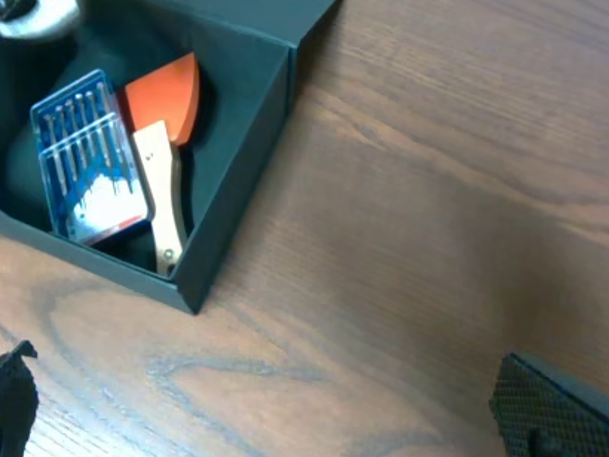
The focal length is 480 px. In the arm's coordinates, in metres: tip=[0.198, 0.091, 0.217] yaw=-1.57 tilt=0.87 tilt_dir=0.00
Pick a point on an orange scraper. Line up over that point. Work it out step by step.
Orange scraper: at (164, 92)
Spot straight below the gripper: (261, 430)
Error right in the picture ≈ -0.075 m
Error up in the picture ≈ 0.232 m
Picture right, in the arm's axes = (cos(yaw), sin(yaw)) = (cos(-1.57), sin(-1.57)) = (0.001, -1.000)
Picture up, in the arm's axes = (-sin(yaw), cos(yaw)) = (1.000, 0.001)
Move = error right * picture right + error up * picture up = -0.075 * (0.001, -1.000) + 0.232 * (1.000, 0.001) = (0.232, 0.075) m
New position = tip + move = (0.198, 0.091) + (0.232, 0.075) = (0.430, 0.166) m
Length of the move = sqrt(0.232^2 + 0.075^2) = 0.244 m
Lined up before moving (within 0.02 m)? 0.244 >= 0.02, so no
